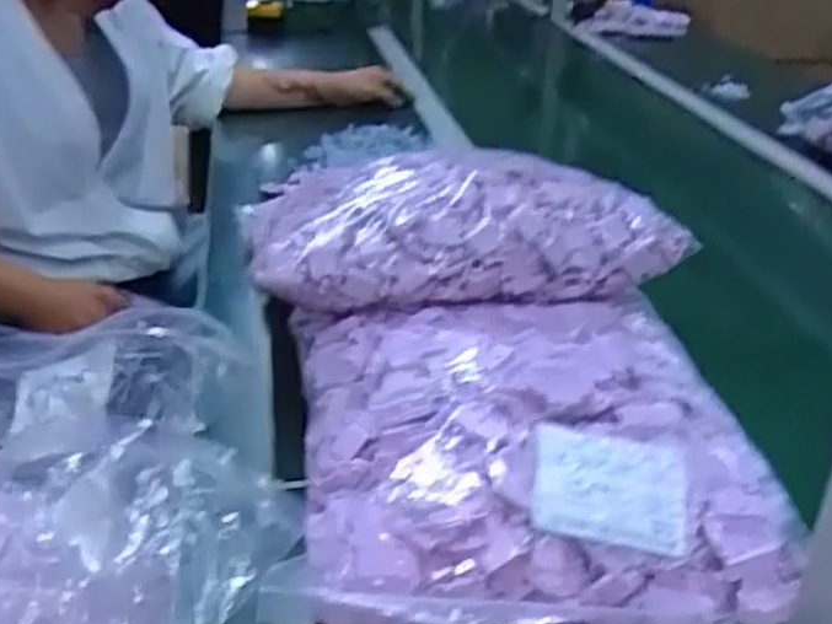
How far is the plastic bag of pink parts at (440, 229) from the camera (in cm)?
67.7
